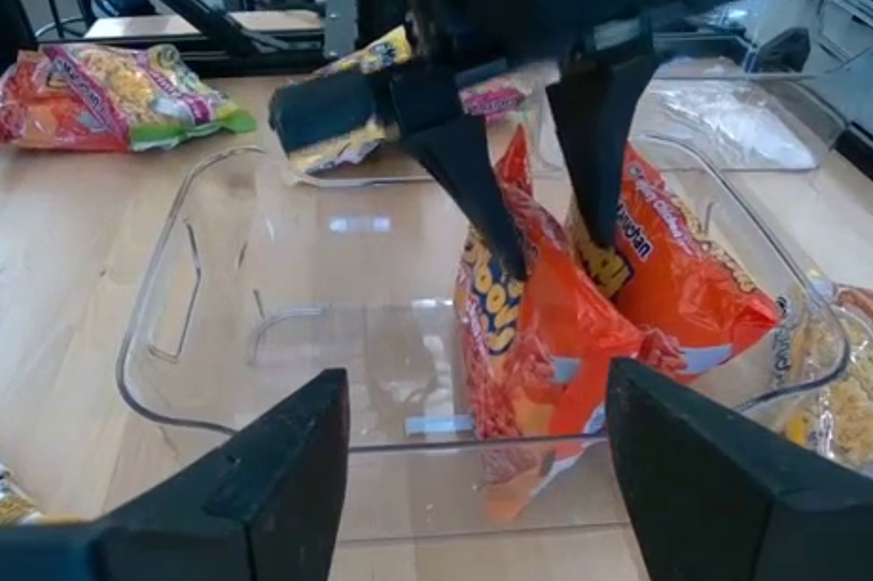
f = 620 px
How far is the red Maruchan chicken packet at (544, 332) beyond where the jaws currently end, along the gripper axis? Report lengths in centimeters. Roughly is fine. Digits only.
12

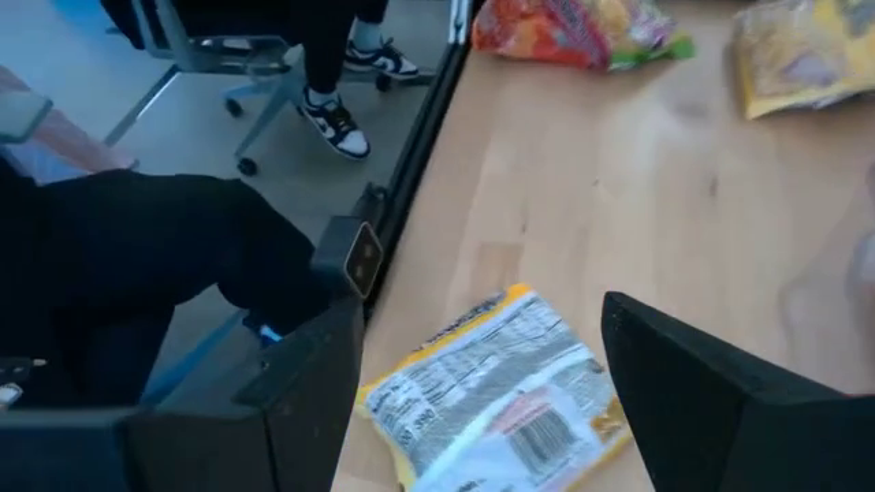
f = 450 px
How far is the yellow Maruchan noodle packet at (494, 410) beyond where the jaws currently end, along the gripper axis? Report lengths in centimeters. Roughly is fine. Digits only.
9

